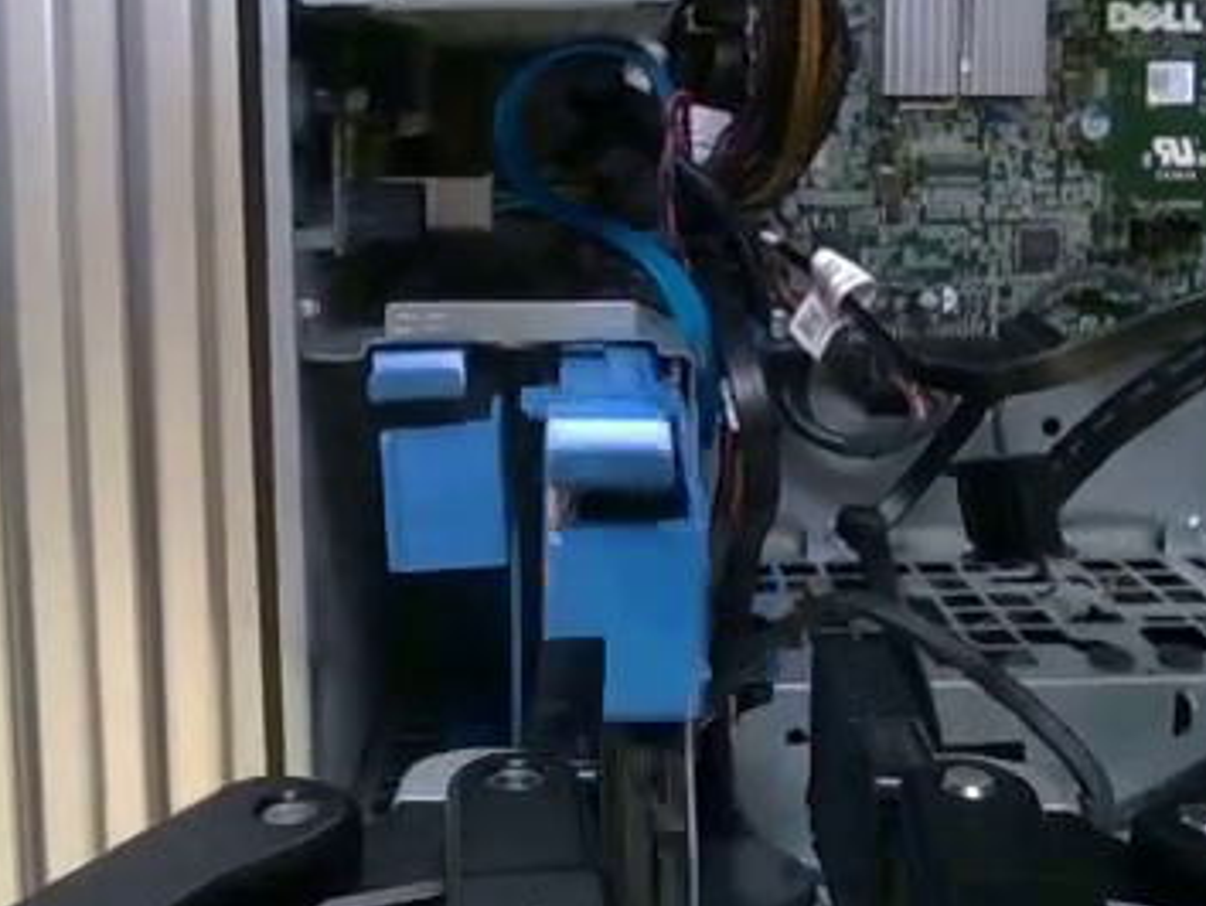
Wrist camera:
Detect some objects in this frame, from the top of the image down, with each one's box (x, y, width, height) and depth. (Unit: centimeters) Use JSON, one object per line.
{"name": "blue cable", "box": [494, 37, 225, 402], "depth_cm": 27.9}
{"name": "black cable", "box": [675, 160, 95, 157], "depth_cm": 29.0}
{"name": "black cable", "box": [712, 300, 72, 340], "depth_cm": 27.2}
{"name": "black cable", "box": [773, 358, 167, 102], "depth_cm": 37.8}

